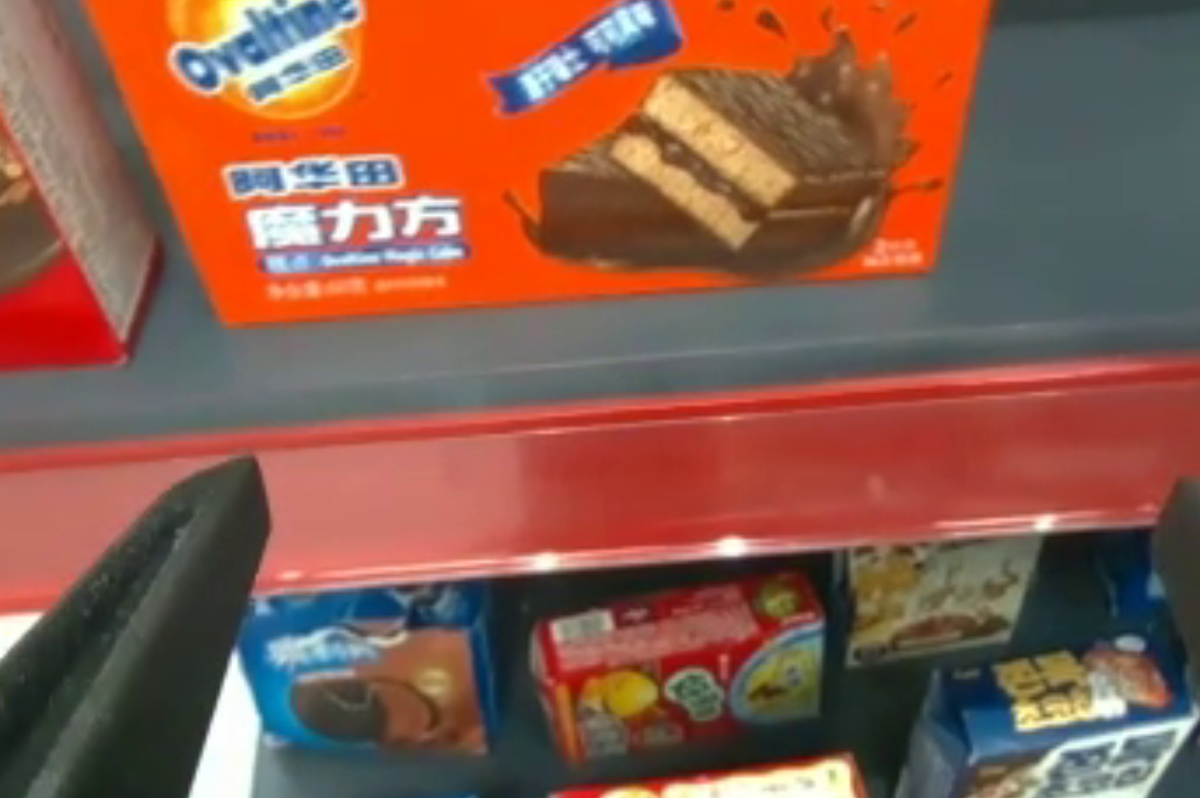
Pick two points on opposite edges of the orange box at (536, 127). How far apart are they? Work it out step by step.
Real size ≈ 17.8 cm
Edges: (138, 127), (960, 127)
Size in pixels = 960 − 138 = 822 px
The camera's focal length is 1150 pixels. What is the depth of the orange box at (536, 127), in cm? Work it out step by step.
Distance from the camera = focal length × real size ÷ size in pixels = 1150 × 17.8 ÷ 822 = 24.9 cm
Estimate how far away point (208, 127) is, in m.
0.246
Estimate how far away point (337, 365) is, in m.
0.276
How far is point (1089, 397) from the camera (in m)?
0.265
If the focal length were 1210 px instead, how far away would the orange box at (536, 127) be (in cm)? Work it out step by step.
Distance from the camera = focal length × real size ÷ size in pixels = 1210 × 17.8 ÷ 822 = 26.2 cm
